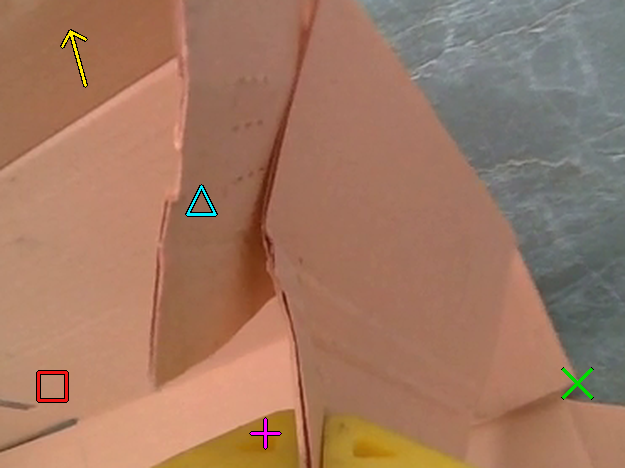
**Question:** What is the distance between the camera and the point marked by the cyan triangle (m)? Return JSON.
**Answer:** {"result_m": 0.077}

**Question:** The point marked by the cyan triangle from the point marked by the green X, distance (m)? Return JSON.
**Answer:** {"result_m": 0.126}

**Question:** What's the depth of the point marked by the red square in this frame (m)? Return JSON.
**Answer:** {"result_m": 0.173}

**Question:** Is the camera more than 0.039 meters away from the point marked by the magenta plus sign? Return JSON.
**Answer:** {"result": true}

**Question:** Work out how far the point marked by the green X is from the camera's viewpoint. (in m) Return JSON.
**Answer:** {"result_m": 0.165}

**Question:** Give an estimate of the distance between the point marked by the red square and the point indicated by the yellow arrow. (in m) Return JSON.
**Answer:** {"result_m": 0.122}

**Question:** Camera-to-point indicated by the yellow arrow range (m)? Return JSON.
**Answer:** {"result_m": 0.076}

